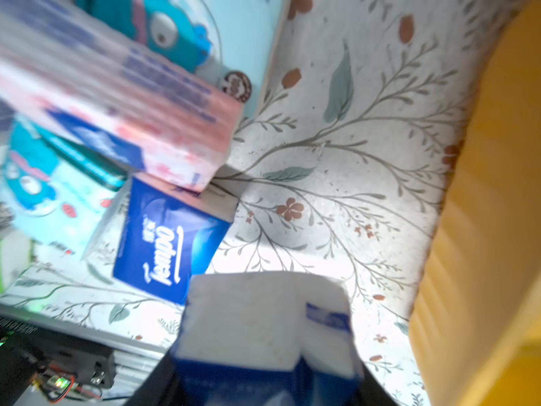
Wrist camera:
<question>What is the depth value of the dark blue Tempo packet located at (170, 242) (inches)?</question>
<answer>Approximately 4.8 inches</answer>
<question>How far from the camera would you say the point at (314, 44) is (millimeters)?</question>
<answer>Approximately 104 millimeters</answer>
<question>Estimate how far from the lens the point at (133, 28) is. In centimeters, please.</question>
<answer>Approximately 7.8 centimeters</answer>
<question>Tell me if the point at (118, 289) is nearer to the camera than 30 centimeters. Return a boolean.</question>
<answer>True</answer>
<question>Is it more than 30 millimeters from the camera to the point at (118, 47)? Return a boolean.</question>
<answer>True</answer>
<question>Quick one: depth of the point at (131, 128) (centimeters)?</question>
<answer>Approximately 6.8 centimeters</answer>
